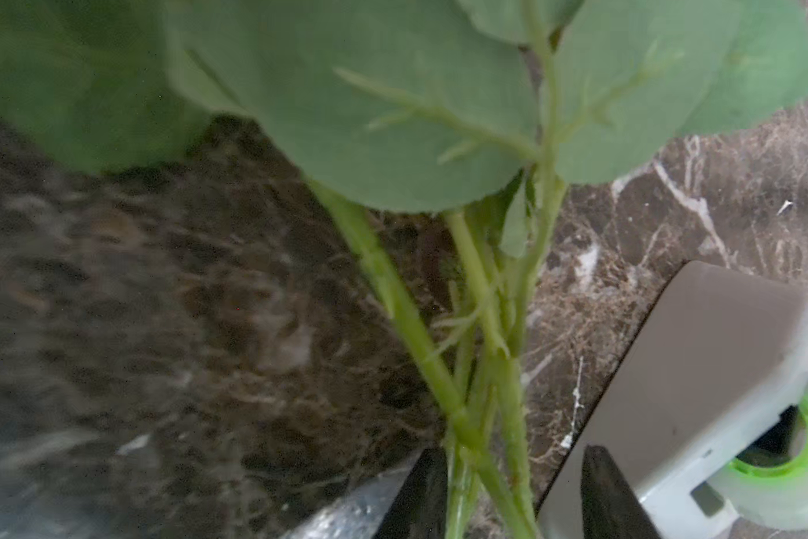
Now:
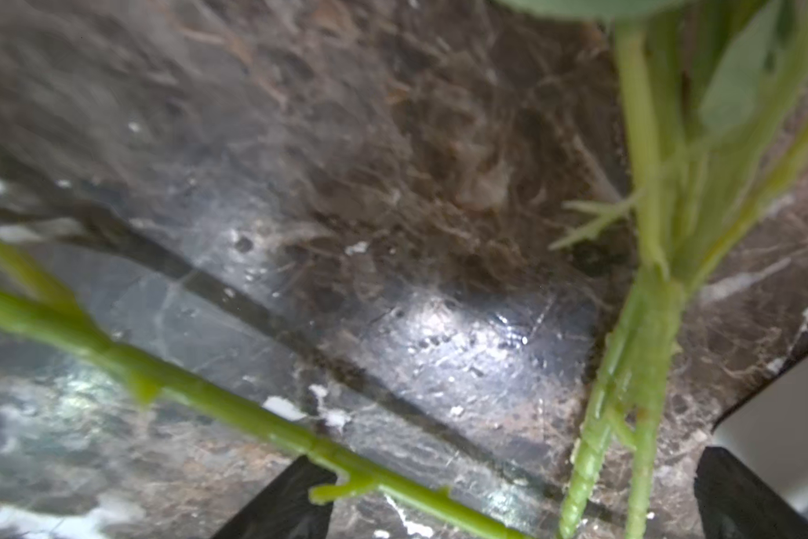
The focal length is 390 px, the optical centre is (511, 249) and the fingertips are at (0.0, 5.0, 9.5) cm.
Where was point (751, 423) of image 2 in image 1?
[561, 496]
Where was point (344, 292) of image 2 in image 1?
[113, 501]
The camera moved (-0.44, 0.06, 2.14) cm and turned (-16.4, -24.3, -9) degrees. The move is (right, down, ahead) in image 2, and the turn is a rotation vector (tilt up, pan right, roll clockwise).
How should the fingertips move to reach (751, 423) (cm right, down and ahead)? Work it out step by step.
Same point in image 1: (561, 496)
Lens distortion: small
With the camera's turn undone = (561, 496) rotated by (16.4, 24.3, 9) degrees = (697, 397)
Parallax in x = 697 - 751 = -54 px
Pixels from centre = 697 - 511 = 186 px
Depth = (focal length * move right - pixels from centre * move ahead) / parallax = (390 * (-0.44) - 186 * 2.14) / (-54) = (-171.6 - 398.04) / (-54) = -569.64 / (-54) = 10.5 cm
Right of the camera ~ 6.5 cm
Down from the camera ~ 4.5 cm
Offset = (right, down, depth) - fingertips = (6.5, 4.5, 10.5) - (0.0, 5.0, 9.5) = (6.5, -0.5, 1.0) cm
Between the fingers? no
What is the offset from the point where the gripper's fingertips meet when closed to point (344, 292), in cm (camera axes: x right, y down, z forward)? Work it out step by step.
Same point in image 1: (113, 501)
Lens distortion: small, but non-square pixels can throw off triangulation
Depth ~ 8.0 cm
Right of the camera = (x - centre x) * depth / focal length = (344 - 511) * 8.0 / 390 = -3.4 cm
Down from the camera = (y - centre y) * depth / focal length = (292 - 249) * 8.0 / 390 = 0.9 cm
Offset = (right, down, depth) - fingertips = (-3.4, 0.9, 8.0) - (0.0, 5.0, 9.5) = (-3.4, -4.1, -1.5) cm
Between the fingers? no
